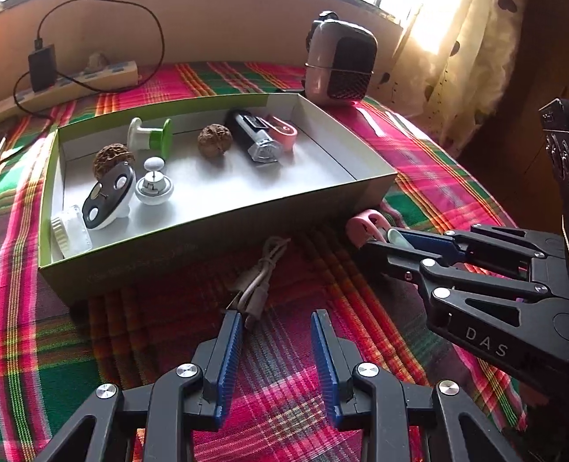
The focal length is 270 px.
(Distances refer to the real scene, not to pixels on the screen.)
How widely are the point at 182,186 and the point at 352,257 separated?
0.420 ft

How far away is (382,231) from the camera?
0.165 metres

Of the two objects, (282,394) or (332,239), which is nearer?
(282,394)

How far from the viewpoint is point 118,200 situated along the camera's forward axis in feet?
0.428

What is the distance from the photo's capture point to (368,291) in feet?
0.527

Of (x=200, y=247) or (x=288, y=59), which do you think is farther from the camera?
(x=288, y=59)

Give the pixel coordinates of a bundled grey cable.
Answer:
(259,271)

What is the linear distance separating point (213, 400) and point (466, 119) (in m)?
0.927

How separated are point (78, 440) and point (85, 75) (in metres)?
0.442

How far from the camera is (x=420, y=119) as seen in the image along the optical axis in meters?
0.699

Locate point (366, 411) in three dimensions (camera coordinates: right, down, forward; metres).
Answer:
(0.024, 0.050, 0.062)

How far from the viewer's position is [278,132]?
0.761ft

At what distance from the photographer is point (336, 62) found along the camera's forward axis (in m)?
0.306

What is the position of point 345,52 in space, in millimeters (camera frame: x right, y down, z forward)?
(83, -239, 302)

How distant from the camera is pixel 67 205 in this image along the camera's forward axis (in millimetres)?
146

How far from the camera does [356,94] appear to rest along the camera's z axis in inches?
14.40

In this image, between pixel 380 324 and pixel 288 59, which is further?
pixel 288 59

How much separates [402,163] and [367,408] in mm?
296
